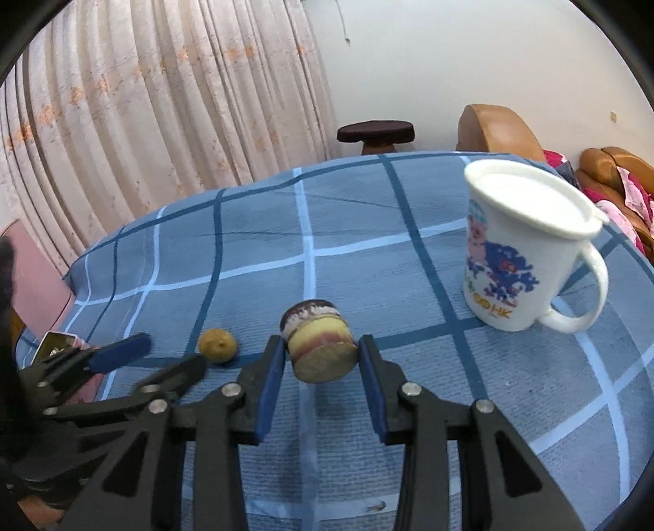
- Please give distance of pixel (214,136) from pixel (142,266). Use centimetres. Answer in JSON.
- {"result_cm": 114.6}
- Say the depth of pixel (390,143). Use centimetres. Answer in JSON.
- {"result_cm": 164.1}
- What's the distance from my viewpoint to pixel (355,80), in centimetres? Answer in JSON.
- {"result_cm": 173.7}
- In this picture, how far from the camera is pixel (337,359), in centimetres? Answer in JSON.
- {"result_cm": 11.3}
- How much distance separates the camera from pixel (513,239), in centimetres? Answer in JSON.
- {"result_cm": 9.9}
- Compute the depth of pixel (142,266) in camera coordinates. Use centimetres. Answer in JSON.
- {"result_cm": 29.2}
